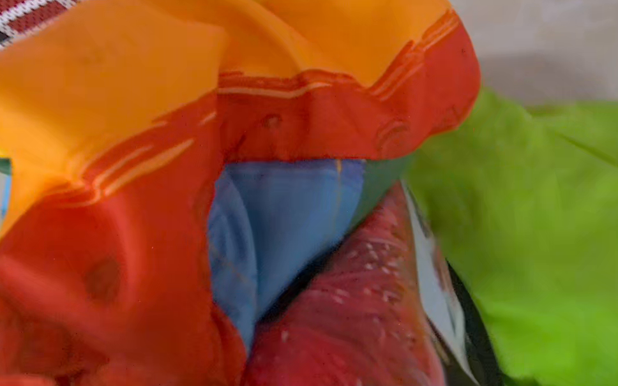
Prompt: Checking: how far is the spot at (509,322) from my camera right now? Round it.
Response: 22 centimeters

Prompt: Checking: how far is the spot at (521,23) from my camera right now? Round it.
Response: 31 centimeters

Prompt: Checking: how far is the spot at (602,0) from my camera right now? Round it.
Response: 30 centimeters

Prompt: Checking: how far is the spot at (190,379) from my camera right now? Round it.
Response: 8 centimeters

